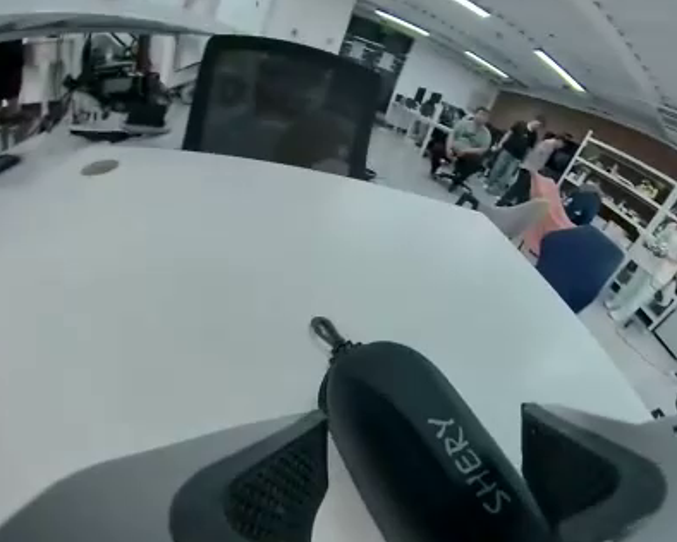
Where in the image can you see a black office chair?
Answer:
(x=284, y=104)
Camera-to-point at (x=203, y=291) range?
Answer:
about 8.1in
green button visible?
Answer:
nope
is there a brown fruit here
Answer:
nope
